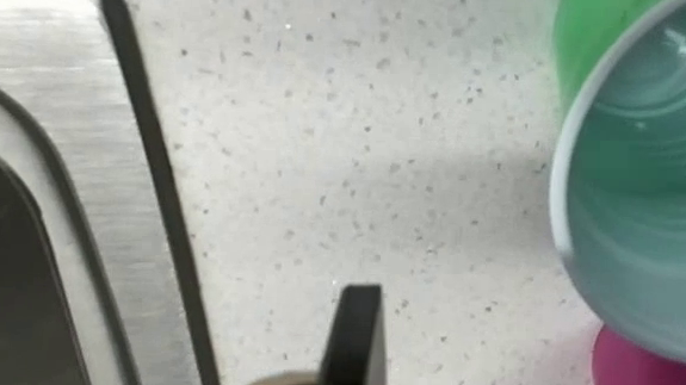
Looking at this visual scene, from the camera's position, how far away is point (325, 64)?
0.947 ft

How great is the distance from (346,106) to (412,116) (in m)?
0.02

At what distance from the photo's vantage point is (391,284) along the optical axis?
32.3cm

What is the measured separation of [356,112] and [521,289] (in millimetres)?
91

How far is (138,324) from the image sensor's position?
33.1 cm

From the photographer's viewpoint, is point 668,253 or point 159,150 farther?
point 159,150

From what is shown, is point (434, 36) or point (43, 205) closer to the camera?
point (434, 36)

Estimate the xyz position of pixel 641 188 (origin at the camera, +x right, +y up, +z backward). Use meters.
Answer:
(0.089, 0.001, -0.252)

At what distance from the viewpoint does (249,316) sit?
1.095 ft

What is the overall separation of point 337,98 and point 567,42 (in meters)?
0.09

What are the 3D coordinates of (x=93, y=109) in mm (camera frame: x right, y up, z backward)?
(-79, 26, -294)

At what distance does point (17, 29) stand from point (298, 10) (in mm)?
85

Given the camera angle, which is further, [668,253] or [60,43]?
[60,43]

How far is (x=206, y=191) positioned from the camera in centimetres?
31.2

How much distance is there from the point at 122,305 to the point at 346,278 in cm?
8.1

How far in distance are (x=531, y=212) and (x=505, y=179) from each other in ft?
0.05

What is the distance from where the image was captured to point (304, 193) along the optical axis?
0.31 meters

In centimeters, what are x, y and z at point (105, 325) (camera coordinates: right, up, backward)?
(-8.7, -5.0, -33.5)

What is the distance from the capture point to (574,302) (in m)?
0.32

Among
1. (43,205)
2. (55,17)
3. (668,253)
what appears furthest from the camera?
(43,205)

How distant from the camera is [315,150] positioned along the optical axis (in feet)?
0.99

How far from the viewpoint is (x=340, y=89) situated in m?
0.29

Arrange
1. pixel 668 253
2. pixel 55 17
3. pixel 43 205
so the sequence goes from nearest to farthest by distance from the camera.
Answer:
1. pixel 668 253
2. pixel 55 17
3. pixel 43 205
